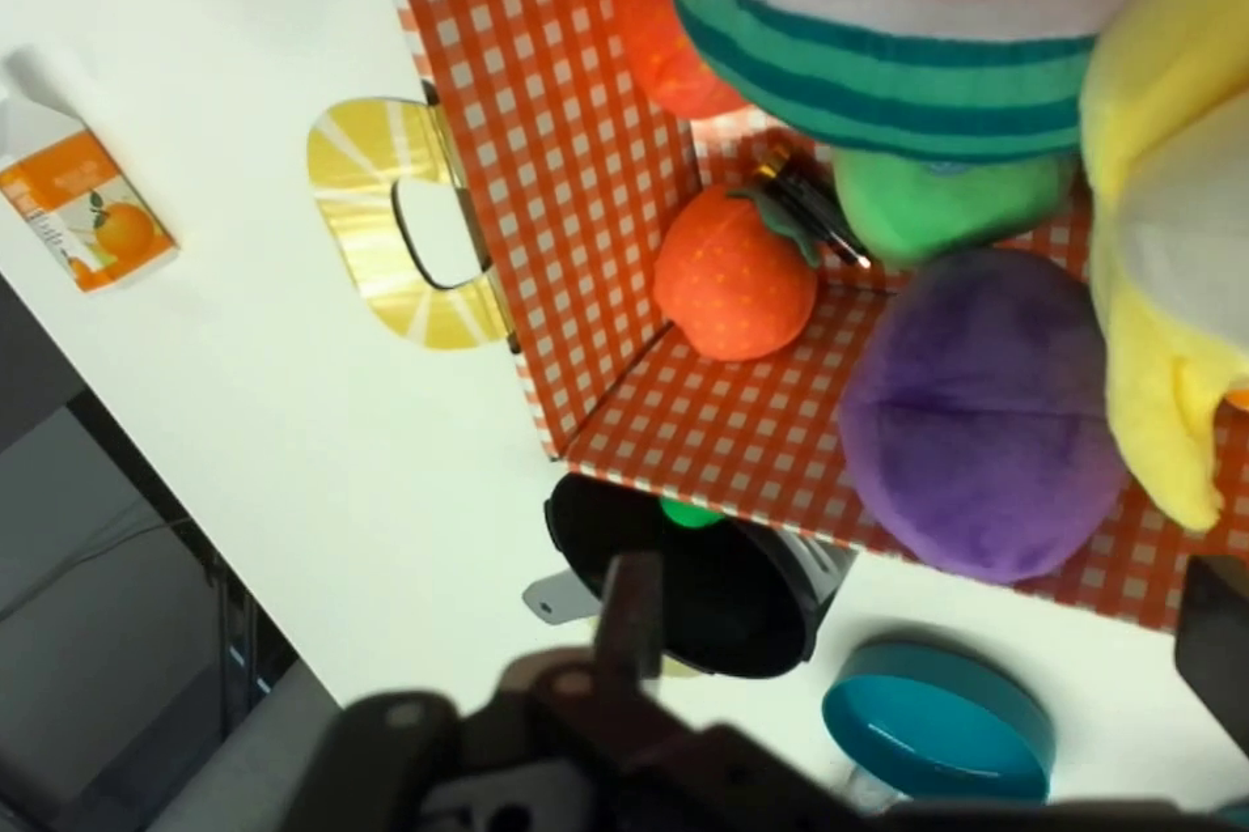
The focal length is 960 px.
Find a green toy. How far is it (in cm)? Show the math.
Location: (955, 207)
Endpoints: (841, 206), (1053, 213)
Size in pixels = √((1053 − 841)² + (213 − 206)²) = 212 px
Actual size ≈ 5.3 cm
Depth = focal length × actual size ÷ size in pixels = 960 × 5.3 ÷ 212 = 24.0 cm
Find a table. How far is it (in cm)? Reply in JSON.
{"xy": [411, 423], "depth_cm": 55.1}
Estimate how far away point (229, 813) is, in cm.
164.5
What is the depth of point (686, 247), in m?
0.306
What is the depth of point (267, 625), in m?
3.468
